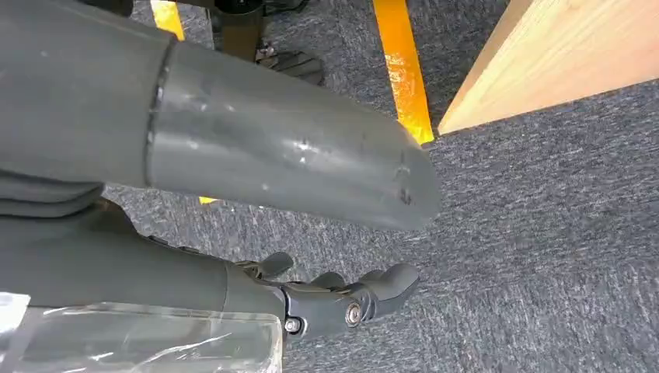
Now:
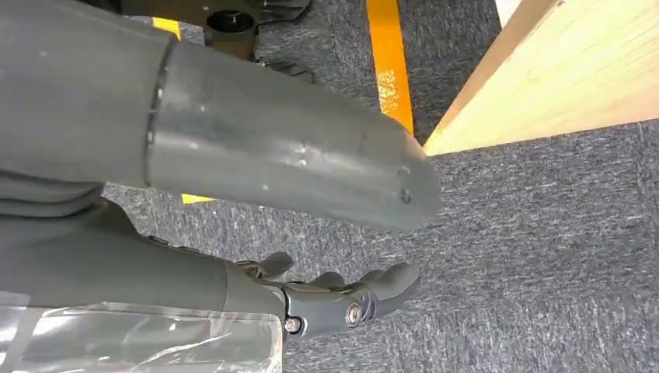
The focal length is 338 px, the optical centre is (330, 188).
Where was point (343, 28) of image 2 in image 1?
[347, 11]
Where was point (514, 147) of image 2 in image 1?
[534, 115]
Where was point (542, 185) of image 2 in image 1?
[567, 152]
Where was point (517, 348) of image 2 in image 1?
[554, 323]
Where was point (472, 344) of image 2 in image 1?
[507, 323]
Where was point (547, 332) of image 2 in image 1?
[585, 304]
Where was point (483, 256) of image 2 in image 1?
[511, 231]
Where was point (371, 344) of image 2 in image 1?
[401, 331]
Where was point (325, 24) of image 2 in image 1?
[328, 9]
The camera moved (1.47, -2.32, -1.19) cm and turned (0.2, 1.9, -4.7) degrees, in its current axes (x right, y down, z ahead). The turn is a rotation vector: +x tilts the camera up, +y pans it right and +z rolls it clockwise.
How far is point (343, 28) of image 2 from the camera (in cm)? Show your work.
In image 1: (347, 11)
Lens distortion: small
Without the rotation = (347, 11) rotated by (-0.2, -1.9, 4.7) degrees = (350, 14)
Parallax in y = 14 − 28 = -14 px
Pixels from centre = 14 − 188 = -174 px
Depth = (focal length × move down − pixels from centre × move ahead) ÷ parallax = (338 × (-2.32) − (-174) × (-1.19)) ÷ (-14) = (-784.16 − 207.06) ÷ (-14) = -991.22 ÷ (-14) = 70.8 cm
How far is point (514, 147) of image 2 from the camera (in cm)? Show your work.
In image 1: (534, 115)
Lens distortion: small
Without the rotation = (534, 115) rotated by (-0.2, -1.9, 4.7) degrees = (524, 134)
Parallax in y = 134 − 147 = -13 px
Pixels from centre = 134 − 188 = -54 px
Depth = (focal length × move down − pixels from centre × move ahead) ÷ parallax = (338 × (-2.32) − (-54) × (-1.19)) ÷ (-13) = (-784.16 − 64.26) ÷ (-13) = -848.42 ÷ (-13) = 65.3 cm
